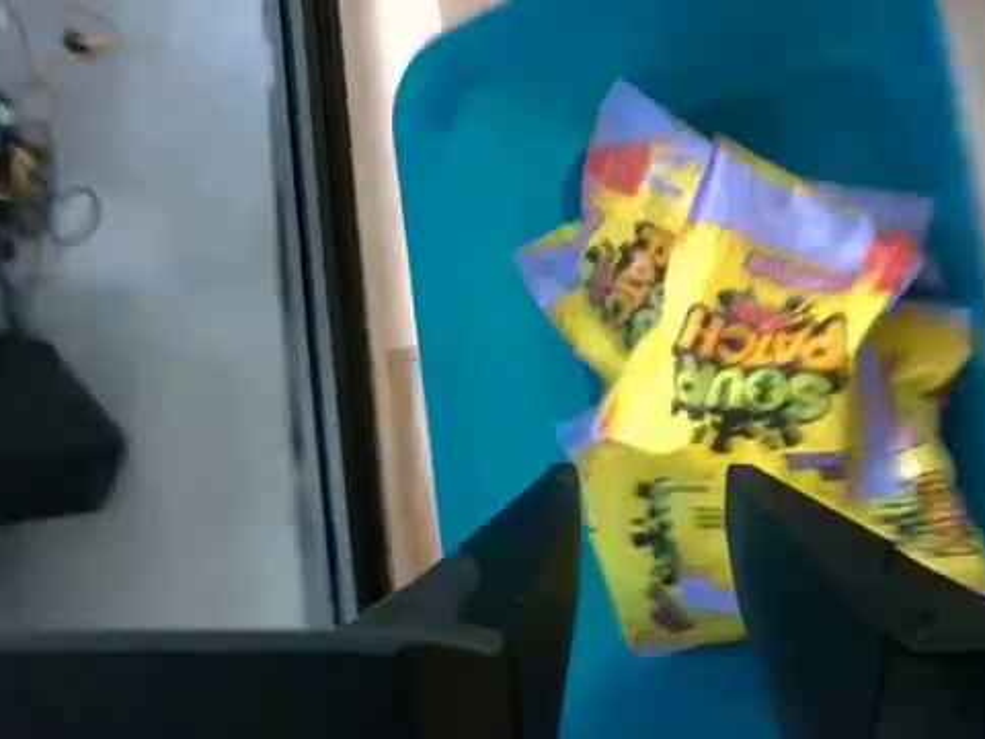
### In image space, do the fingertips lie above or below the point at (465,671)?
above

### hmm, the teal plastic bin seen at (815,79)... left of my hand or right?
right

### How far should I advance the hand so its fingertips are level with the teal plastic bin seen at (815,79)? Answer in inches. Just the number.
4.0

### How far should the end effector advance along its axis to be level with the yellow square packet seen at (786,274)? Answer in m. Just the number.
0.051

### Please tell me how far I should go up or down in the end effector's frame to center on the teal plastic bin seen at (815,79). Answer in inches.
2.8 up

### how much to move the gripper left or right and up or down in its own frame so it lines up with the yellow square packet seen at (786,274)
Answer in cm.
3.3 right, then 2.6 up

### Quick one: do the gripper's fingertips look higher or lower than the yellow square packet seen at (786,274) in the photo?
lower

